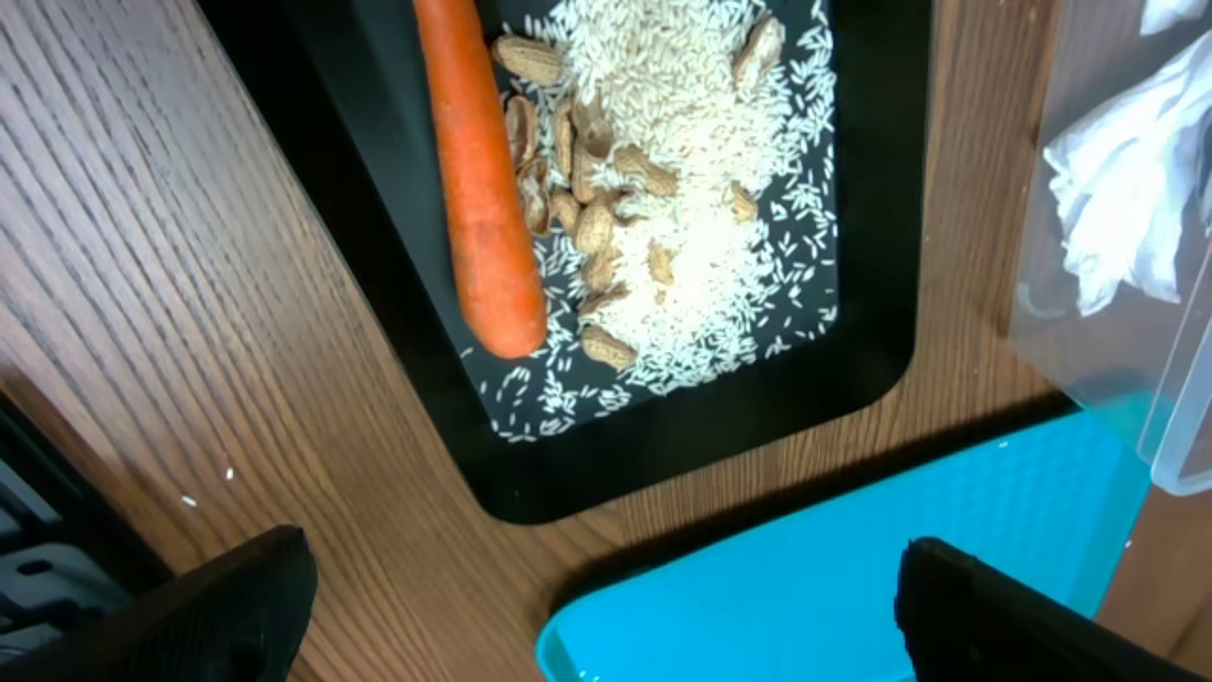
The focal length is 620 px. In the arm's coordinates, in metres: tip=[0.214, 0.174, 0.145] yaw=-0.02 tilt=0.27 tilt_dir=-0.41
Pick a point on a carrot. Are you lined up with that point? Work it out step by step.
Carrot: pixel (499, 283)
Spot straight below the gripper: (511, 245)
Offset right in the image ≈ -0.005 m
Offset up in the image ≈ -0.012 m
Image right, in the arm's axes = (cos(yaw), sin(yaw)) = (cos(-0.02), sin(-0.02)) = (1.000, -0.020)
Image up, in the arm's axes = (-sin(yaw), cos(yaw)) = (0.020, 1.000)
Move = offset right · image right + offset up · image up = -0.005 · (1.000, -0.020) + (-0.012) · (0.020, 1.000) = (-0.005, -0.012) m
New position = tip + move = (0.214, 0.174) + (-0.005, -0.012) = (0.209, 0.162) m
Distance to move = √((-0.005)² + (-0.012)²) = 0.013 m
Lined up (within 0.02 m)? 0.013 < 0.02, so yes
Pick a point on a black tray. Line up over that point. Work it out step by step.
Black tray: pixel (544, 480)
Spot straight below the gripper: (511, 245)
Offset right in the image ≈ 0.007 m
Offset up in the image ≈ -0.115 m
Image right, in the arm's axes = (cos(yaw), sin(yaw)) = (cos(-0.02), sin(-0.02)) = (1.000, -0.020)
Image up, in the arm's axes = (-sin(yaw), cos(yaw)) = (0.020, 1.000)
Move = offset right · image right + offset up · image up = 0.007 · (1.000, -0.020) + (-0.115) · (0.020, 1.000) = (0.005, -0.115) m
New position = tip + move = (0.214, 0.174) + (0.005, -0.115) = (0.219, 0.059) m
Distance to move = √(0.005² + (-0.115)²) = 0.115 m
Lined up before moving (within 0.02 m)? 0.115 ≥ 0.02, so no
